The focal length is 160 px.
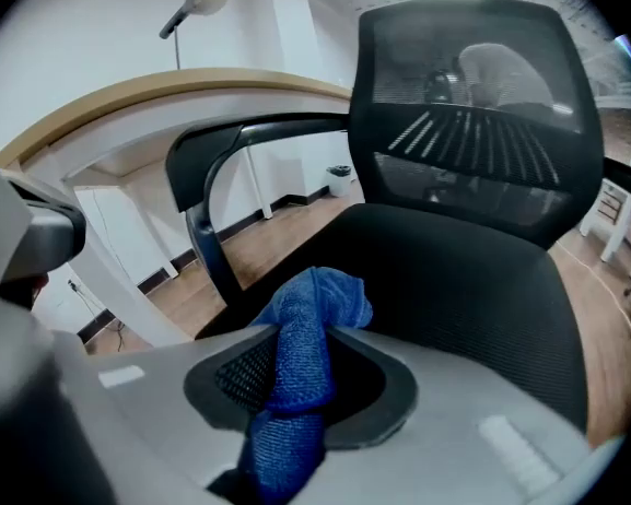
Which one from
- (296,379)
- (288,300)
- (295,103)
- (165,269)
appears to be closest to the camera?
(296,379)

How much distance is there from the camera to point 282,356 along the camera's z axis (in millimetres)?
83

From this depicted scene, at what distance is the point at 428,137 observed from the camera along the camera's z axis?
229mm

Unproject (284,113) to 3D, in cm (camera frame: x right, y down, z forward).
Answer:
(-3.9, -18.6, 17.6)

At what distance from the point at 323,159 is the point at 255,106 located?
147.1cm

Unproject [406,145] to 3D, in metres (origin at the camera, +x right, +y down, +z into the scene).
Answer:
(0.175, -0.198, 0.257)

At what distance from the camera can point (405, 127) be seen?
23.9 cm

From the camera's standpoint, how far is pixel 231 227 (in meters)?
1.253

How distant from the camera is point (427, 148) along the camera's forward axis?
240 millimetres

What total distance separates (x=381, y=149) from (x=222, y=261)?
1.126 ft

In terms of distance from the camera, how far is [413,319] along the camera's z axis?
171 millimetres

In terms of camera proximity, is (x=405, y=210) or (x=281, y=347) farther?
(x=405, y=210)

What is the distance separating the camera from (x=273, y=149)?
1269 millimetres

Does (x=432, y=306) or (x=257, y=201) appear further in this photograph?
(x=257, y=201)

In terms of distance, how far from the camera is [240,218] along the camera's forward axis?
1.296 metres

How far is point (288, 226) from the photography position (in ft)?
4.292

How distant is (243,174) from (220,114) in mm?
1130

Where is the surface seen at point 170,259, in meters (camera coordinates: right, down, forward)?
(-1.036, 0.065, 0.938)

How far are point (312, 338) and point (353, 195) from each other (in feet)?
5.869

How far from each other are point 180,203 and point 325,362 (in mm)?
183

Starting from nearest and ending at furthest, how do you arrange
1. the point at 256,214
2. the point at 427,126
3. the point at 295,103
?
the point at 427,126 < the point at 295,103 < the point at 256,214

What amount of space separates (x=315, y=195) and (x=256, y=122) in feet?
5.045

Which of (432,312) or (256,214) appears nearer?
(432,312)
